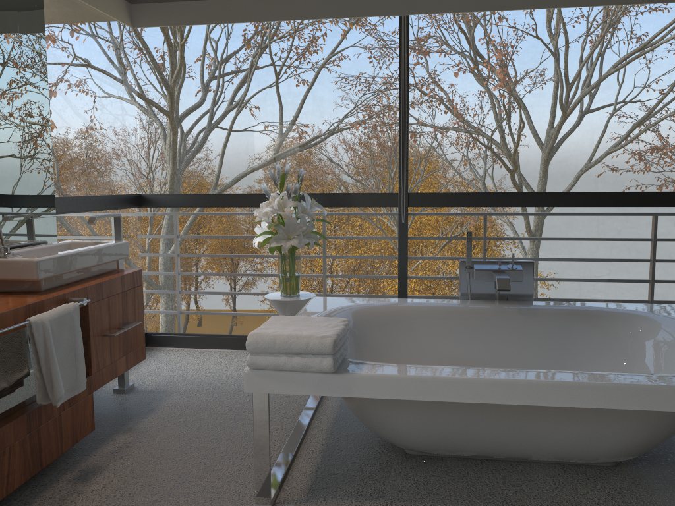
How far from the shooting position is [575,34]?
5350mm

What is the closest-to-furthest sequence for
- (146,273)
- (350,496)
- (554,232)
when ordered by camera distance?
(350,496) < (554,232) < (146,273)

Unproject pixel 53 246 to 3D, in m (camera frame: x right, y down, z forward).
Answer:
(-1.39, -0.01, 2.87)

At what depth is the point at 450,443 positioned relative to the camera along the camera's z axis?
7.56ft

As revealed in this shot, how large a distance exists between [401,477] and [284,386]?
2.16 feet

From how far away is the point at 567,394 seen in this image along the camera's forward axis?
188 centimetres

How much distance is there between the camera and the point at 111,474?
2.33 m

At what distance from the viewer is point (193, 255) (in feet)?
27.6

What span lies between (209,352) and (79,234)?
11.6 metres

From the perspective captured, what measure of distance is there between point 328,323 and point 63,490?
119 centimetres

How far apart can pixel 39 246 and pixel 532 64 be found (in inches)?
174

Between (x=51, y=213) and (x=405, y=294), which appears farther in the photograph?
(x=405, y=294)

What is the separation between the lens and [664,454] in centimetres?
246

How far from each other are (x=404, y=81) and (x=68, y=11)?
6.28 m

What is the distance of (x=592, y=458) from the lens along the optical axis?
2273 mm

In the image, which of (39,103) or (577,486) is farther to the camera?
(39,103)

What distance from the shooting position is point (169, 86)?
597 inches

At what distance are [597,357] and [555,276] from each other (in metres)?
2.36

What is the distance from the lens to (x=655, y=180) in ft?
16.9

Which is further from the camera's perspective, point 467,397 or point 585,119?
point 585,119

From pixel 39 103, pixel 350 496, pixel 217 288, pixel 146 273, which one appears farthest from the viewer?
pixel 146 273

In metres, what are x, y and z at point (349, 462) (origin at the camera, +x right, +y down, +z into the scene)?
(0.05, 0.89, 2.41)

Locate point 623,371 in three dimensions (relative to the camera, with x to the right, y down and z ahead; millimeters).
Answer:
(1370, 594, 2796)
